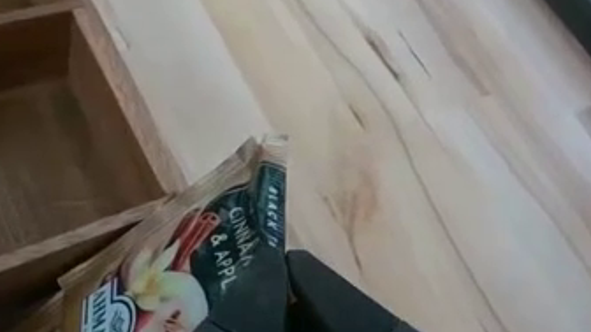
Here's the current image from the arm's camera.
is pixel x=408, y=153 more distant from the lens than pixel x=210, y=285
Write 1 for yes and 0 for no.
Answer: 1
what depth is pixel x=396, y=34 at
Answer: 12.3 in.
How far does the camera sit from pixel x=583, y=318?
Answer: 10.4 in.
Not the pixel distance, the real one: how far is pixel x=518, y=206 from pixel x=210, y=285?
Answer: 8.0 in.
